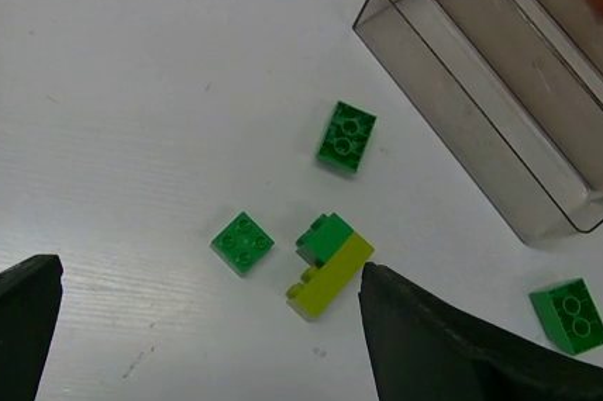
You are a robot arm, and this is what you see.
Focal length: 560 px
Nudge the yellow-green lego at [321, 283] a little leftward in the picture: are the green lego at [565, 310] and the yellow-green lego at [321, 283] then further apart or closer together?
further apart
Put a dot at the midpoint of the yellow-green lego at [321, 283] and the green lego at [565, 310]: is the yellow-green lego at [321, 283] to the dot's left or right?
left
